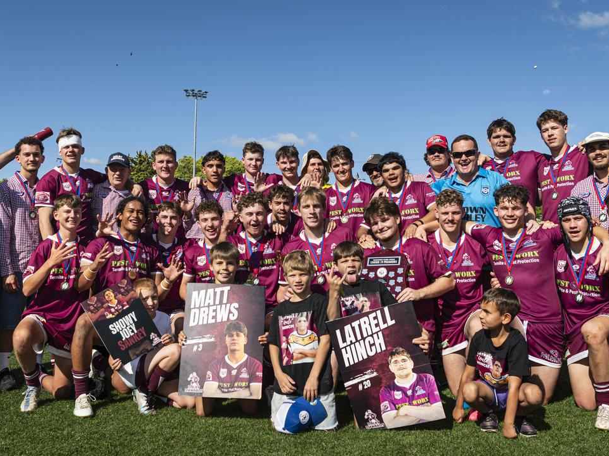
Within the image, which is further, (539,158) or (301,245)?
(539,158)

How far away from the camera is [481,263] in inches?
215

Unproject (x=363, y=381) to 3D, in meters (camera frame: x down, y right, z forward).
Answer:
(1.40, 0.53, 4.31)

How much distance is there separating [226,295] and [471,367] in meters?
2.52

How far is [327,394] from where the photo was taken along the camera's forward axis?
445 centimetres

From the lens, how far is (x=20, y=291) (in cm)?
616

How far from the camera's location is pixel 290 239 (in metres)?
5.87

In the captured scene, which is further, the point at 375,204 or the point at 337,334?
the point at 375,204

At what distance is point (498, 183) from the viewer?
6332 millimetres

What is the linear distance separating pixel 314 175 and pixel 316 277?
7.12 ft

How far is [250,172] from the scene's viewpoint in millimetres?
7658

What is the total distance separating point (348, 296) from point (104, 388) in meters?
3.12

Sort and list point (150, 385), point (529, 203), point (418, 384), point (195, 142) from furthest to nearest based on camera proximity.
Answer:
point (195, 142), point (529, 203), point (150, 385), point (418, 384)

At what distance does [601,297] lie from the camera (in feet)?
16.3

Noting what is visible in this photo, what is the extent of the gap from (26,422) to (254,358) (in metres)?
2.28

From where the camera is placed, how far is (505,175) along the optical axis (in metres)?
6.82

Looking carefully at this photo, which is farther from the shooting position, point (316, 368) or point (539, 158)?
point (539, 158)

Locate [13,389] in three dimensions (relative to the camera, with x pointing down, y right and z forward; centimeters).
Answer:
(196, -354, 574)

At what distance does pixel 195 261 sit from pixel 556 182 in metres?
4.82

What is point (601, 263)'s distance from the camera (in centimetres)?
469

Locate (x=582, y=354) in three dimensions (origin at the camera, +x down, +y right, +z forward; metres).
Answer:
(1.35, 2.94, 5.03)

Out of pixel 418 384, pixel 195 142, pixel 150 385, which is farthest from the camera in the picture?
pixel 195 142

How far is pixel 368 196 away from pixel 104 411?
13.7 feet
